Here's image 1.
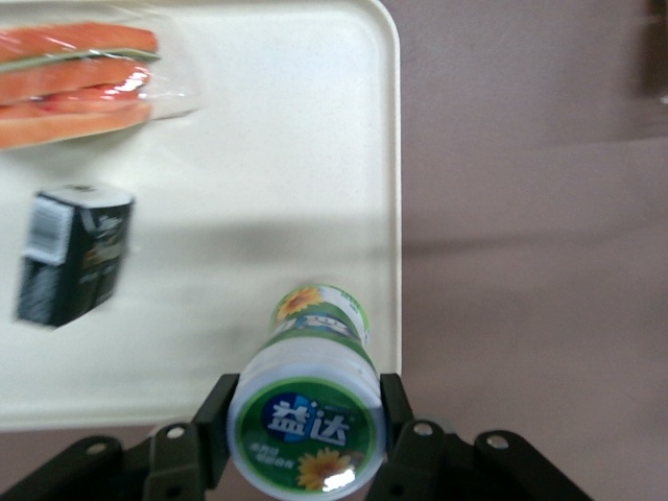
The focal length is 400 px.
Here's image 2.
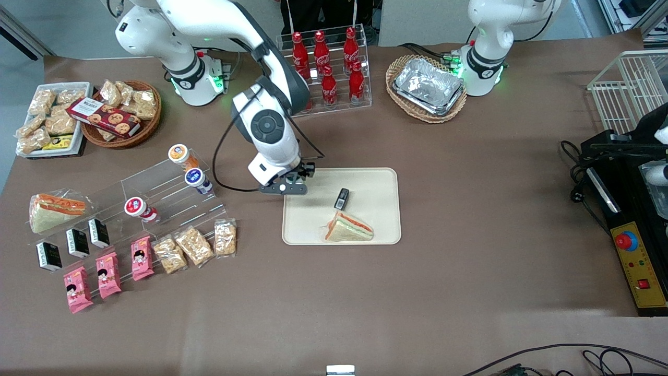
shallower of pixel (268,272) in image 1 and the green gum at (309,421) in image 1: green gum at (309,421) in image 1
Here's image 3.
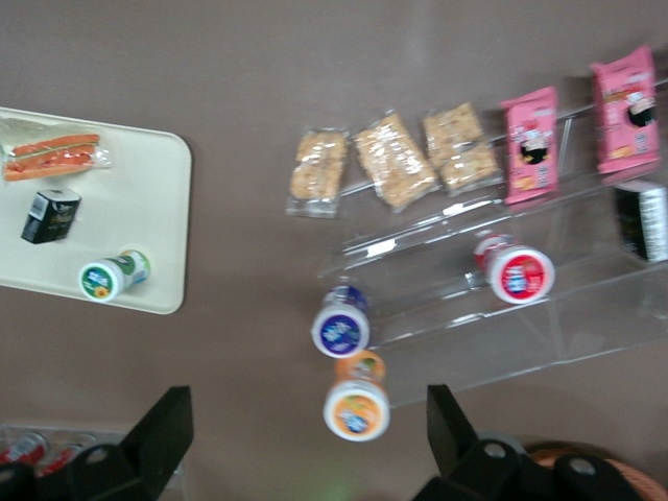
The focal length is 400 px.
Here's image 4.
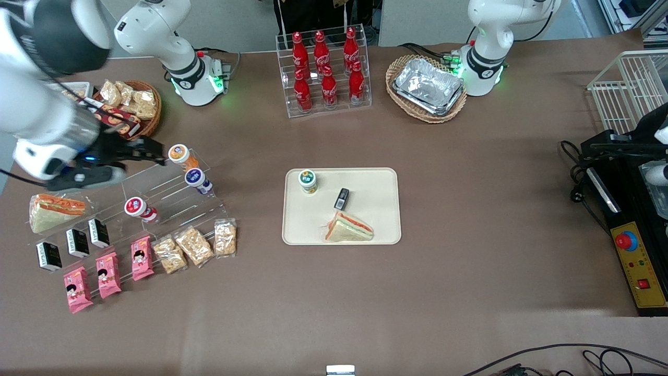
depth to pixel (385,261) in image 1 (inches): 10.4
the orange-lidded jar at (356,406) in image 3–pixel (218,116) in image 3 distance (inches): 16.1
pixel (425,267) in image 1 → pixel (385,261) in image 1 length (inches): 1.1
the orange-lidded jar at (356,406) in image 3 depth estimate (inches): 14.0
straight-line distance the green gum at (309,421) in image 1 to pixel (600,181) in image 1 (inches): 9.5
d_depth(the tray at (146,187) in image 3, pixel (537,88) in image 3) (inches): 2.9
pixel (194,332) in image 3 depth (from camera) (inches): 24.2
